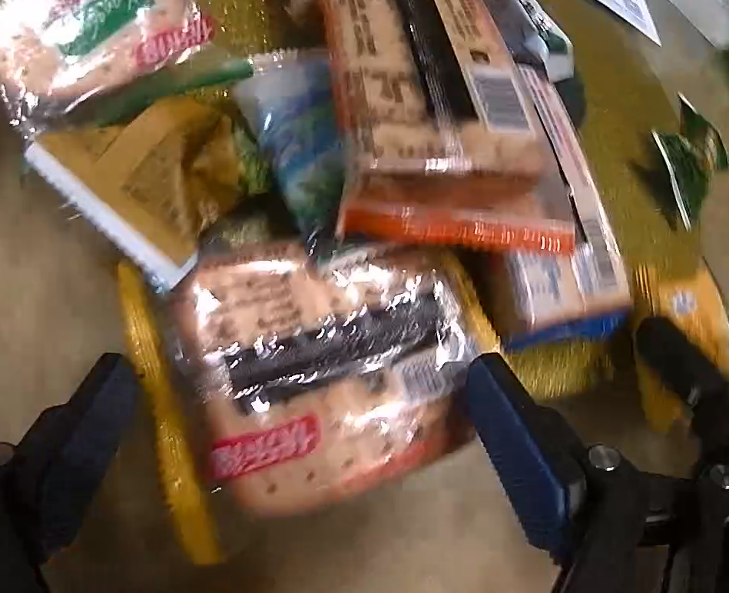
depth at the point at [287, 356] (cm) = 11
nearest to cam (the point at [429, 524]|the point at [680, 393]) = point at [680, 393]
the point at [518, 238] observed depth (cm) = 12
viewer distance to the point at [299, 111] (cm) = 13
